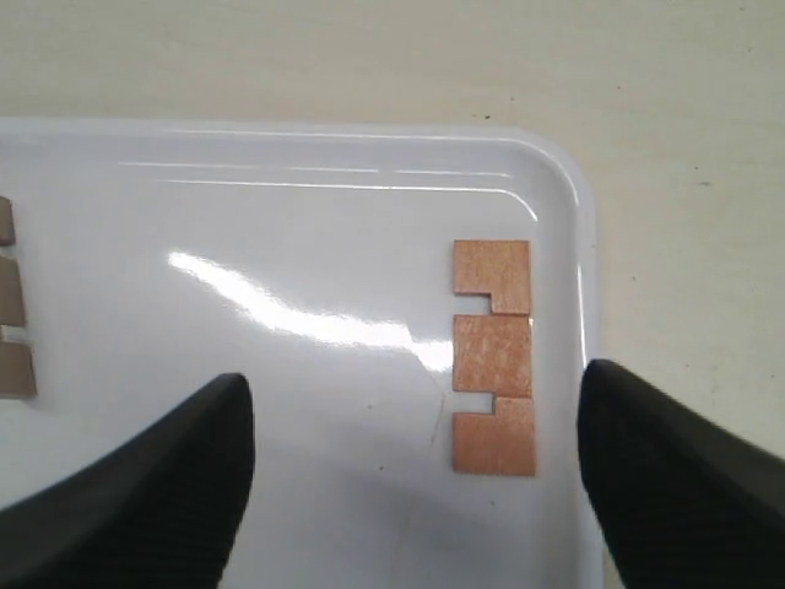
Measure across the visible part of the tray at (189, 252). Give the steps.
True size ≈ 19.4 cm
Edges: (34, 354), (593, 354)
Size in the image = 593 - 34 = 559 px
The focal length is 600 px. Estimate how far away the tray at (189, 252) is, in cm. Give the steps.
Depth = focal length * true size / size in the image = 600 * 19.4 / 559 = 20.8 cm
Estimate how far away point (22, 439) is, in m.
0.211
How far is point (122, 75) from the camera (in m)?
0.241
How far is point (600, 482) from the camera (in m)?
0.109
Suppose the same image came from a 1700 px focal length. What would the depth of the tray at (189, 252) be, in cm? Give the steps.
Depth = focal length * true size / size in the image = 1700 * 19.4 / 559 = 59.0 cm
